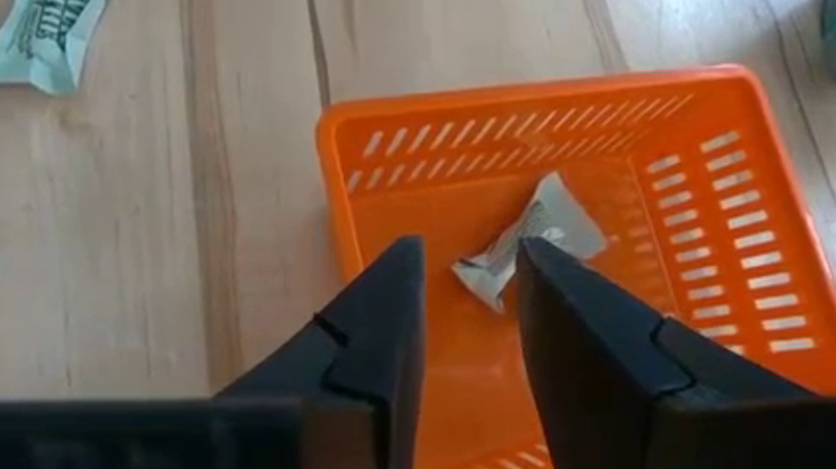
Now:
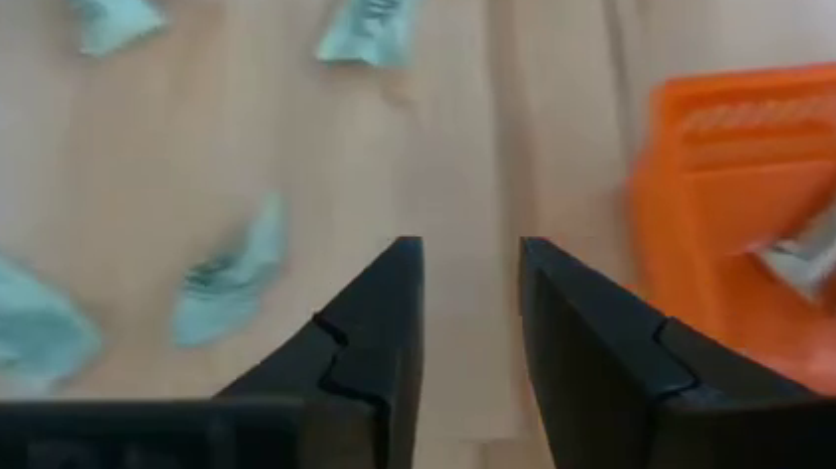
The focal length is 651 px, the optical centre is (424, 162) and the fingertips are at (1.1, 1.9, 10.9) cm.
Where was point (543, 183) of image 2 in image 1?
[240, 210]
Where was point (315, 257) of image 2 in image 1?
out of view
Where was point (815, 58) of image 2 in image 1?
[506, 80]
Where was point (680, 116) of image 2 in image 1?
[358, 138]
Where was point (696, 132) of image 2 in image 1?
[378, 153]
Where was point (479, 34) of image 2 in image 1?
[173, 56]
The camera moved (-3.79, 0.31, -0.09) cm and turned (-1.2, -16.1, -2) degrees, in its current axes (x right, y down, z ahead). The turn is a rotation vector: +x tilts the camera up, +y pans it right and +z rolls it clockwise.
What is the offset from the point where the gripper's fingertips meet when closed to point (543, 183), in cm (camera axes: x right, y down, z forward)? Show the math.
In image 1: (240, 210)
Lens distortion: small
Corrected for the turn = (240, 210) rotated by (1.2, 16.1, 2) degrees = (426, 192)
Disparity in x = 426 - 543 = -117 px
Pixels from centre = 426 - 424 = 2 px
Depth = (focal length × move right - pixels from centre × move ahead) / disparity = (651 × (-3.79) - 2 × (-0.09)) / (-117) = (-2467.29 - (-0.18)) / (-117) = -2467.11 / (-117) = 21.1 cm
Right of the camera = (x - centre x) × depth / focal length = (543 - 424) × 21.1 / 651 = 3.9 cm
Down from the camera = (y - centre y) × depth / focal length = (183 - 162) × 21.1 / 651 = 0.7 cm
Offset = (right, down, depth) - fingertips = (3.9, 0.7, 21.1) - (1.1, 1.9, 10.9) = (2.8, -1.2, 10.2) cm
Between the fingers? no
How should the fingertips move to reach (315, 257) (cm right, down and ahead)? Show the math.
In image 1: out of view, so can't triangulate
Depth ≈ 19.8 cm
Right of the camera = (x - centre x) × depth / focal length = (315 - 424) × 19.8 / 651 = -3.3 cm
Down from the camera = (y - centre y) × depth / focal length = (257 - 162) × 19.8 / 651 = 2.9 cm
Offset = (right, down, depth) - fingertips = (-3.3, 2.9, 19.8) - (1.1, 1.9, 10.9) = (-4.4, 1.0, 8.9) cm
Between the fingers? no
